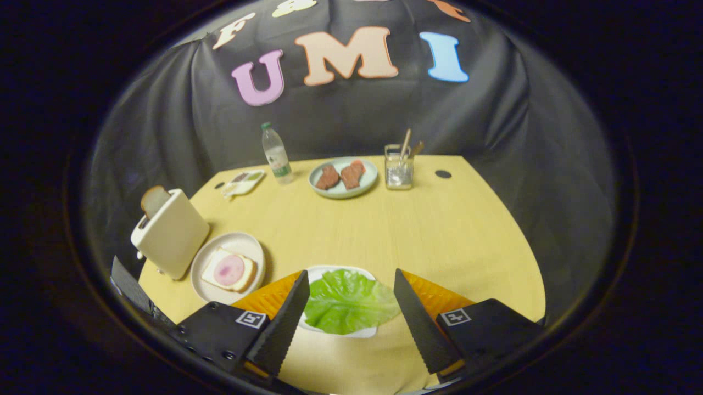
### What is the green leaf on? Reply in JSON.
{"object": "green leaf", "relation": "on", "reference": "white plate"}

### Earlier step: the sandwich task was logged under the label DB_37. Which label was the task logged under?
The task was logged under the label DB_37.

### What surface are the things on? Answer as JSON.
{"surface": "light wooden table"}

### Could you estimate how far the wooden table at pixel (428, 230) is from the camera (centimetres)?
about 36.7cm

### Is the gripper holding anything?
The gripper's jaws are open and don't appear to be holding anything.

